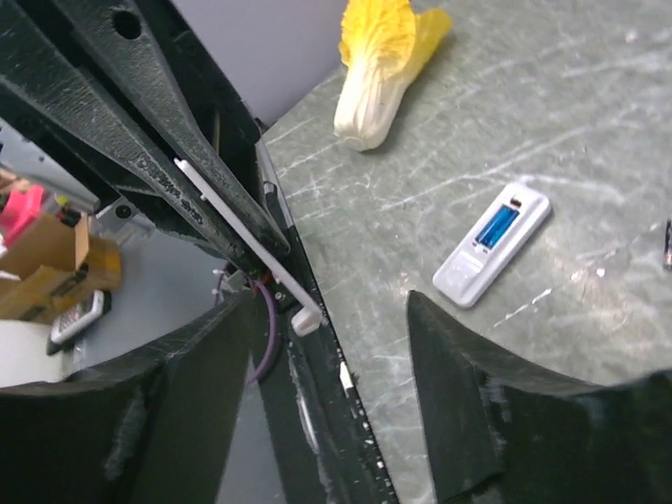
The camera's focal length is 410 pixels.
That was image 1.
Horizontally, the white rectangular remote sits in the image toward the right.
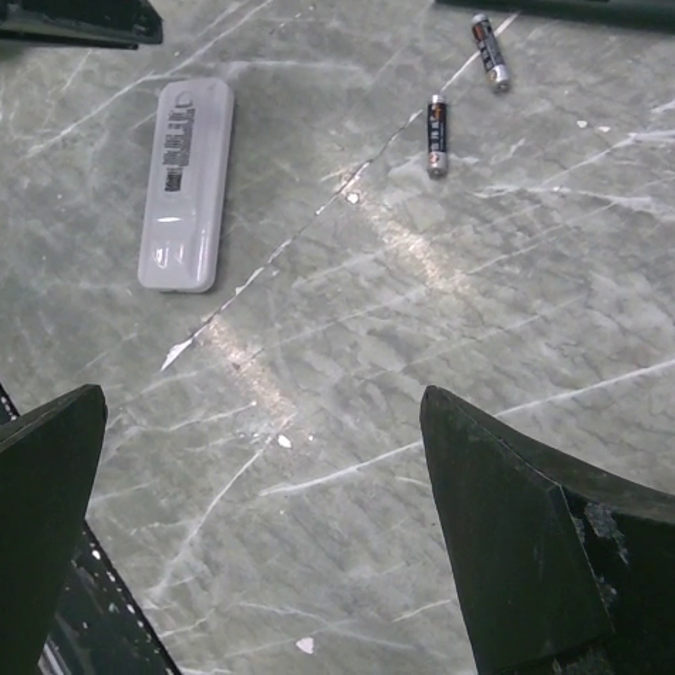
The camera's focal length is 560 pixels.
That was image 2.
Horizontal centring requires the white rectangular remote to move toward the right.
